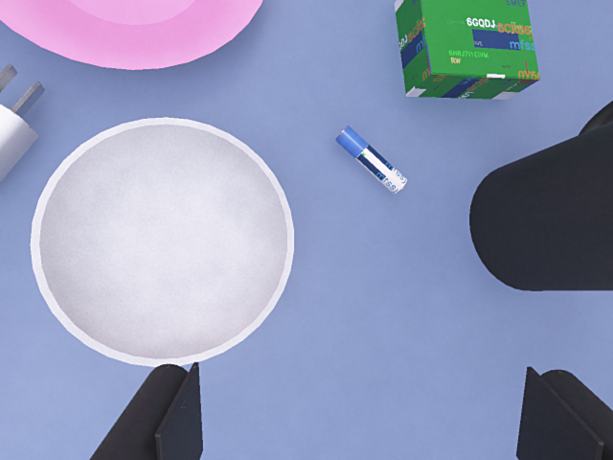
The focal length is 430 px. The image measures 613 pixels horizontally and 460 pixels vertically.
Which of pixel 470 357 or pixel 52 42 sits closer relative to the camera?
pixel 52 42

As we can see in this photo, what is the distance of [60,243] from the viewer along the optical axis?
0.571ft

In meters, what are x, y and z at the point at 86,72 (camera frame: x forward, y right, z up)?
(0.204, -0.105, 0.075)

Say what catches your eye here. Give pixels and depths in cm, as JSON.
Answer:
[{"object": "bowl", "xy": [162, 241], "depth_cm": 19.8}, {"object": "box", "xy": [465, 48], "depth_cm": 23.0}, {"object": "battery", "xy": [371, 160], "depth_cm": 22.6}]

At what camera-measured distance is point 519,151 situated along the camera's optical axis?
26.5cm

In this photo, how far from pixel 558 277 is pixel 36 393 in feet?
0.797

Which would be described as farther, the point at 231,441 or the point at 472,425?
the point at 472,425

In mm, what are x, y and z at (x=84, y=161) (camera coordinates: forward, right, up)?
(175, -91, 28)

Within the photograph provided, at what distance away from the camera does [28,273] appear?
0.608 ft

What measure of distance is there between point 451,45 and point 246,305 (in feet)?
0.568

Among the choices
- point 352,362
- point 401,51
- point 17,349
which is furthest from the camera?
point 401,51

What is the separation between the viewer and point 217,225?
0.206 meters

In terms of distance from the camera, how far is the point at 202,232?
0.203 m

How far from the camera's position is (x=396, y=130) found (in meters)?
0.244

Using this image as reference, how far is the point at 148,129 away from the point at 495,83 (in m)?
0.189

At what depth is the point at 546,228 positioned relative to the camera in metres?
0.196

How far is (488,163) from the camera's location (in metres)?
0.258

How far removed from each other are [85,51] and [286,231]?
0.390ft
